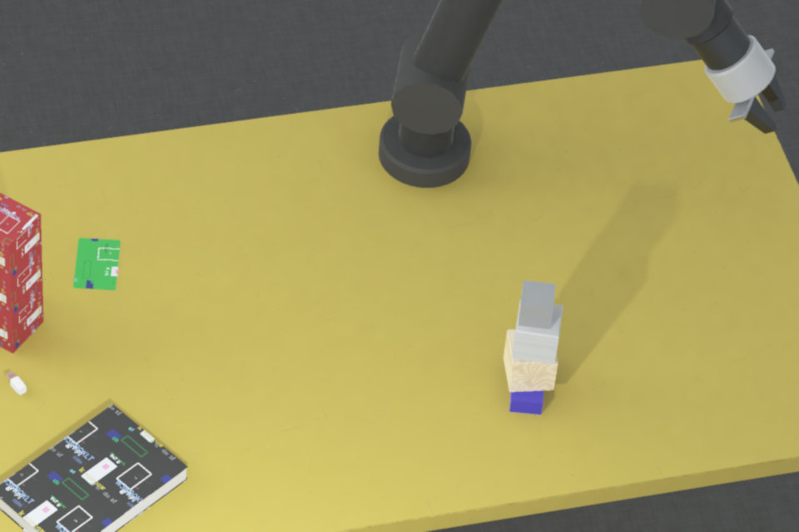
Is the surface at <48, 447> nearer than 2 m to the camera or not?
Answer: Nope.
Guess how far the card at <96, 263> is from the lens. Measure in m. No need to be exact.
Answer: 4.1 m.
From this vantage point, how far off is the cube at <538, 340> in m? No need to be exact.
Answer: 3.9 m.
Find the distance between the plug at <17, 383> and the camera. Measure in m. No need to be exact.
Answer: 4.0 m.
I'd like the distance from the camera to the block at <537, 304>. Measure in m. No need to be exact.
Answer: 3.9 m.
